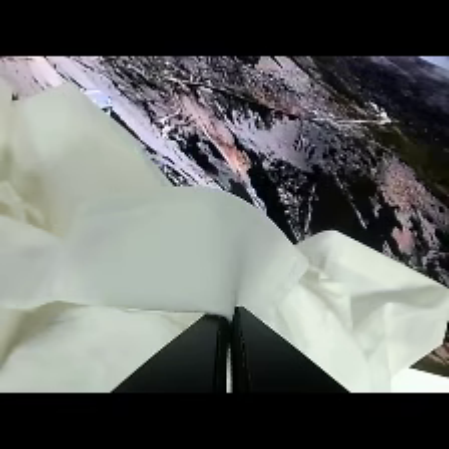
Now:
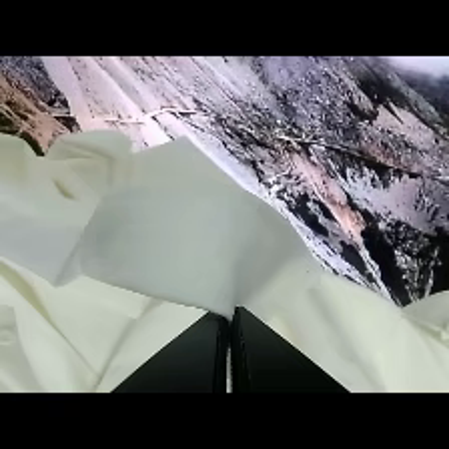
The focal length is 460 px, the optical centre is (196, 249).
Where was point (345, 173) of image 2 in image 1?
[231, 115]
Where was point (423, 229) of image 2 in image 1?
[302, 167]
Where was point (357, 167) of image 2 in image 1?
[242, 109]
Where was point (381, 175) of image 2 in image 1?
[264, 117]
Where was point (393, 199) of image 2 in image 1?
[275, 139]
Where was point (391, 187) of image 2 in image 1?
[273, 128]
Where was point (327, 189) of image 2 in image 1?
[215, 130]
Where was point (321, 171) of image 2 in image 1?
[209, 113]
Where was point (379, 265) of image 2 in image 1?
[265, 202]
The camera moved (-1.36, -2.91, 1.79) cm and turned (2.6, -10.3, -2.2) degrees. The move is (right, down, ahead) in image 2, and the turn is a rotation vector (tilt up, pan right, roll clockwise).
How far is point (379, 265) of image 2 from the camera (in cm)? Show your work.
In image 1: (265, 202)
Lens distortion: small
Without the rotation = (265, 202) rotated by (-2.6, 10.3, 2.2) degrees = (354, 226)
Disparity in y = 226 − 265 = -39 px
Pixels from centre = 226 − 249 = -23 px
Depth = (focal length × move down − pixels from centre × move ahead) ÷ disparity = (460 × (-2.91) − (-23) × 1.79) ÷ (-39) = (-1338.6 − (-41.17)) ÷ (-39) = -1297.43 ÷ (-39) = 33.3 cm
